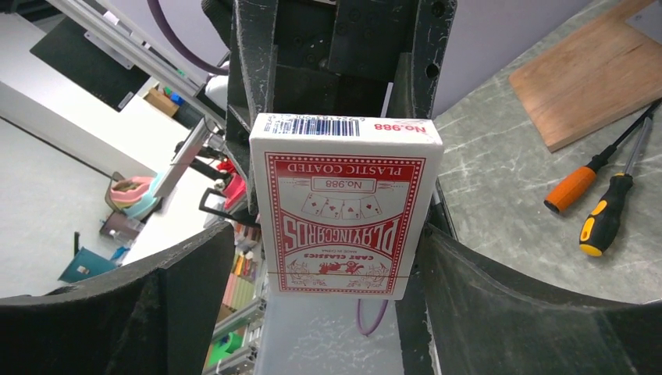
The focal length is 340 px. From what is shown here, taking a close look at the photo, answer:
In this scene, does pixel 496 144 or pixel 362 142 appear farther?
pixel 496 144

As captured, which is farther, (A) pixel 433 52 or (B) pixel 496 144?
(B) pixel 496 144

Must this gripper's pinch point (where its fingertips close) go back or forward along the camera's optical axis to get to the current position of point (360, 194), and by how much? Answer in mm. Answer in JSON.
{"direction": "back", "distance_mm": 24}

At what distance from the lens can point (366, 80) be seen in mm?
202

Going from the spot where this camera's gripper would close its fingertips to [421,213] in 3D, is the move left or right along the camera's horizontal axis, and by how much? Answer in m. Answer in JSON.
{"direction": "right", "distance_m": 0.038}

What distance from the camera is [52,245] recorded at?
2.232 meters

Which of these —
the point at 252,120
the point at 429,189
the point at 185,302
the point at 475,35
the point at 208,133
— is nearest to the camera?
the point at 185,302

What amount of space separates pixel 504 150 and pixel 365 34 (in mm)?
453

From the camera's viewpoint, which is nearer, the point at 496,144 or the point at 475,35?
the point at 496,144

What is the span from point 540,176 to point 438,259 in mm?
447

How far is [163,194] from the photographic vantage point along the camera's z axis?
0.980 m

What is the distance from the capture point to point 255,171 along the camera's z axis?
121 millimetres

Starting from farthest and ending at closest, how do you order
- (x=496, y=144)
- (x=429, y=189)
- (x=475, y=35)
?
(x=475, y=35)
(x=496, y=144)
(x=429, y=189)

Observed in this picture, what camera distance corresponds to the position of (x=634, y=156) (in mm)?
394

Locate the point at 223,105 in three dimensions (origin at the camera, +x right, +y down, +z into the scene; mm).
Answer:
(-169, -119, 502)

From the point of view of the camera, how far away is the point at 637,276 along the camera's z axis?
333mm

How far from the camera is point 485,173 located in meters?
0.557

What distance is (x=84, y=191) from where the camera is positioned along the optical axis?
99.60 inches

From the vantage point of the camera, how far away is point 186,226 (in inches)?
101.74

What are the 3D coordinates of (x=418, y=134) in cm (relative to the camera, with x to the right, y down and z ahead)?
(2.8, -1.8, 11.8)

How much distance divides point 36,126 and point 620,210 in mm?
3331

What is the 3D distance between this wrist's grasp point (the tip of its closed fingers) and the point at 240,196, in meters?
1.392

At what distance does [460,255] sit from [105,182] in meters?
3.179

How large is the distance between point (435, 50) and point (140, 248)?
108.08 inches

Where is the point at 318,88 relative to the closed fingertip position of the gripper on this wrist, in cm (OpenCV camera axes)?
(-0.5, -7.6, 5.0)

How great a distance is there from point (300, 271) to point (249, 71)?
9.2 cm

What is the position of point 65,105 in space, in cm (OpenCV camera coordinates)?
(-201.1, -59.9, 248.2)
